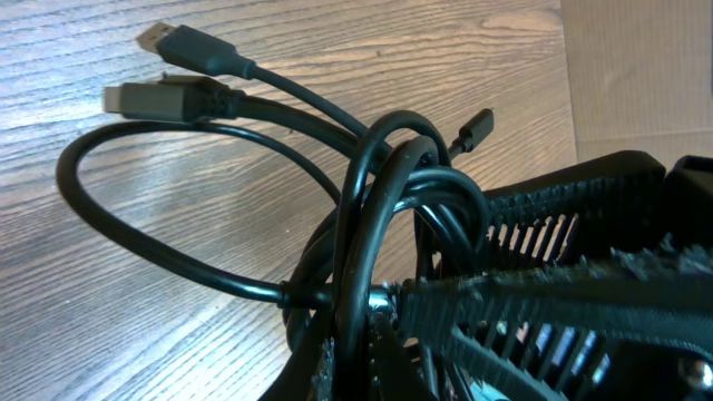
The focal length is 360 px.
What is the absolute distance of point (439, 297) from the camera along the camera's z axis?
9.2 cm

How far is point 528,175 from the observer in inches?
23.22

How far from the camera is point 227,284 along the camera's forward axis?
0.101 metres

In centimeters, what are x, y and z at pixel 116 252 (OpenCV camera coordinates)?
(-16.3, 3.5, 24.2)

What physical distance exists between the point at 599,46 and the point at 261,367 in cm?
71.1

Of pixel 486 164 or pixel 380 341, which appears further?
pixel 486 164

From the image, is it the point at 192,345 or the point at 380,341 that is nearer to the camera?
the point at 380,341

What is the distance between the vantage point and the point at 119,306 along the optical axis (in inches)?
9.66

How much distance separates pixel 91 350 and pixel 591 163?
30.2 centimetres

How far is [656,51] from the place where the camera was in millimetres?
562

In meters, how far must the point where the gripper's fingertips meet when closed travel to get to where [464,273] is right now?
0.045

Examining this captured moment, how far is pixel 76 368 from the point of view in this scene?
0.232m

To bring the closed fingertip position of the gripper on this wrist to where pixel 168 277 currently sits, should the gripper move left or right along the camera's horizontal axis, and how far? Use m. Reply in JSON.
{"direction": "left", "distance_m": 0.137}

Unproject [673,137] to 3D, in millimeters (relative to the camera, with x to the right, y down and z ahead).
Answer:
(513, -103, 583)

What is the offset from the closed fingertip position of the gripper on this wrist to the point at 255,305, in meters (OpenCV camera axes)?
(-0.086, 0.055, 0.212)

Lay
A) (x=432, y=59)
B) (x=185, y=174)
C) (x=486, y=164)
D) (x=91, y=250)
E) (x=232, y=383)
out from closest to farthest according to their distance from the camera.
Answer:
(x=91, y=250) → (x=185, y=174) → (x=232, y=383) → (x=432, y=59) → (x=486, y=164)

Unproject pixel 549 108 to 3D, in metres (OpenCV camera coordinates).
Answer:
(0.333, -0.160, 0.624)

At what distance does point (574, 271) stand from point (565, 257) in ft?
0.188

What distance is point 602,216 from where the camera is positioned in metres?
0.124

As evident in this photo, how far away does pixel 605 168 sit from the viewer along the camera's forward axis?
123 millimetres

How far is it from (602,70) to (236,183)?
0.655 metres

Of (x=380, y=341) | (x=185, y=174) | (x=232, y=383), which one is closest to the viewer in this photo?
(x=380, y=341)

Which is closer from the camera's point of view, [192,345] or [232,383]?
[192,345]

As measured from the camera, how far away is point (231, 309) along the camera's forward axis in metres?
0.294

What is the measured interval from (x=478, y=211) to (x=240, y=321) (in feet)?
0.804

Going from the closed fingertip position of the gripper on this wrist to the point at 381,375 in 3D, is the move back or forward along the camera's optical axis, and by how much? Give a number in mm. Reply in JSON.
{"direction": "back", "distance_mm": 32}

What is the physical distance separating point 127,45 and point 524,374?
0.944ft
